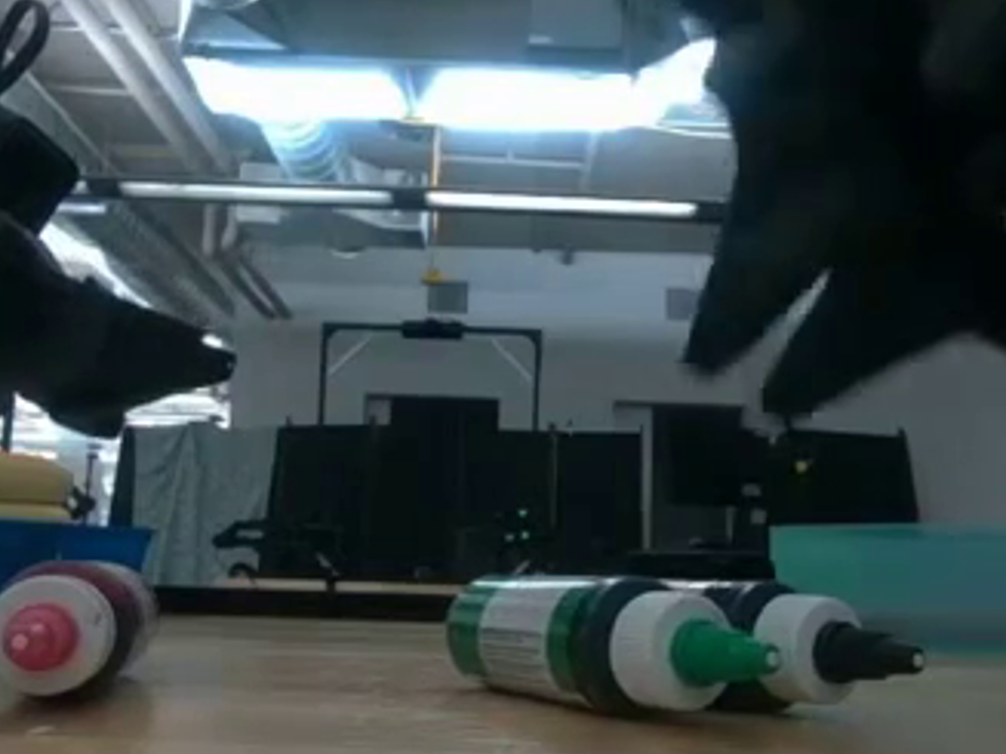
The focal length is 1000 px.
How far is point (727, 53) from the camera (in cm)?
32.4
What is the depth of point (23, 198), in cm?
39.5
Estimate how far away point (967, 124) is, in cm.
27.3
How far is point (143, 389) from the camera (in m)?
0.39
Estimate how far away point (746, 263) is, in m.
0.28
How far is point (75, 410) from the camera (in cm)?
39.5
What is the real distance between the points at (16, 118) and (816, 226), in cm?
29.2
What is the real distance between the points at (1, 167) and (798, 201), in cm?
29.2
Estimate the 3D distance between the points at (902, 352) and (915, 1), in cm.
10.9
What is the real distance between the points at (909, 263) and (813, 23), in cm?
9.2
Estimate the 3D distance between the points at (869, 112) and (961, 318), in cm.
8.9
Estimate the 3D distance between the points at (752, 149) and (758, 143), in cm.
0.2
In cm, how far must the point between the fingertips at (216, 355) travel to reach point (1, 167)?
10.7
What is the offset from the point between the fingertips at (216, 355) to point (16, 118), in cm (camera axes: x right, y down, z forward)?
-7.2, -8.7, -0.5
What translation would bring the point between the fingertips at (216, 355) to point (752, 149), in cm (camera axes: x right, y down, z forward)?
17.8, -4.6, -9.6
